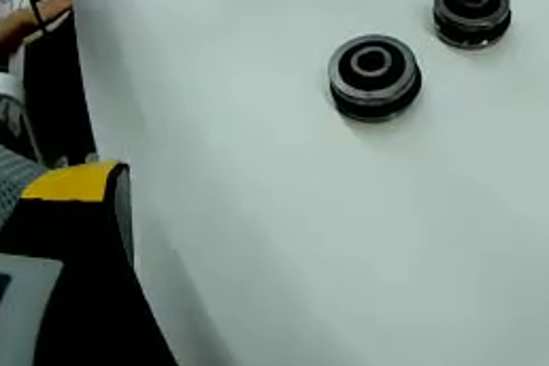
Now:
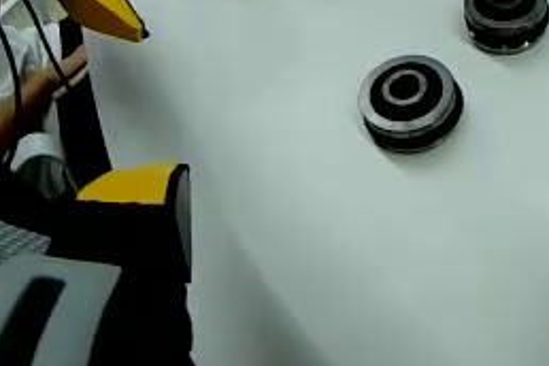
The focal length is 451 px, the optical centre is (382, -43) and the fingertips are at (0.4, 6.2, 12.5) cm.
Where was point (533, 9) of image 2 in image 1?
[496, 11]
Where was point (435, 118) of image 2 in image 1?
[395, 92]
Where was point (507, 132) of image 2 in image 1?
[463, 117]
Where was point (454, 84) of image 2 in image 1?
[415, 65]
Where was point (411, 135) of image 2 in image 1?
[371, 103]
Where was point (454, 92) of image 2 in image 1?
[414, 73]
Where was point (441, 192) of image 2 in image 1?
[396, 163]
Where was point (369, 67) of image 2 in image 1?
[340, 40]
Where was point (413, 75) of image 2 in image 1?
[380, 52]
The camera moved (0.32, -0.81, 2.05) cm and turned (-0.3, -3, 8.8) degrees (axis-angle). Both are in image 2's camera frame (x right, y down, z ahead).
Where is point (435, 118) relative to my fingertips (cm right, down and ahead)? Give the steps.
In image 1: (395, 92)
Lens distortion: too large to triangulate
Depth by eye ≈ 17.0 cm
Right of the camera ≈ 2.1 cm
Down from the camera ≈ 6.4 cm
Offset = (right, down, depth) - fingertips = (2.1, 6.4, 17.0) - (0.4, 6.2, 12.5) = (1.7, 0.2, 4.5) cm
Between the fingers? no
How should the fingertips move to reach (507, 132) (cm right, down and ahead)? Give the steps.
In image 1: (463, 117)
Lens distortion: too large to triangulate
Depth by eye ≈ 17.5 cm
Right of the camera ≈ 5.3 cm
Down from the camera ≈ 7.4 cm
Offset = (right, down, depth) - fingertips = (5.3, 7.4, 17.5) - (0.4, 6.2, 12.5) = (4.9, 1.2, 5.0) cm
Between the fingers? no
